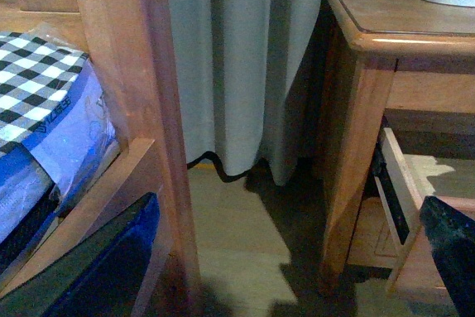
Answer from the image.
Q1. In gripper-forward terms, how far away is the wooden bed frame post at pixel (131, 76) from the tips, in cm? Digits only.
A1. 21.6

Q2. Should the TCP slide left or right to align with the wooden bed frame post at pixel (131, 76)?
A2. left

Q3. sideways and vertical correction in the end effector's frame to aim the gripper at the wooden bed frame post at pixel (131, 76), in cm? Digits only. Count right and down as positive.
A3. (-12.7, 3.4)

